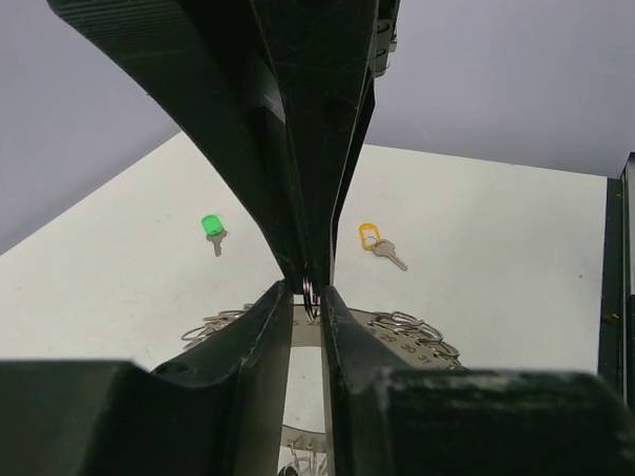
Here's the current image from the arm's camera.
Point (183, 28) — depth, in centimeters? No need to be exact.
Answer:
approximately 8 cm
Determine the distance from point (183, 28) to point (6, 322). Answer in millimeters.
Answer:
approximately 523 mm
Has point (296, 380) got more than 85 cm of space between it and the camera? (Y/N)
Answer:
N
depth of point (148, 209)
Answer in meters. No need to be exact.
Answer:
approximately 0.60 m
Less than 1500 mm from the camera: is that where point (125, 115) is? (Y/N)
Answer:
Y
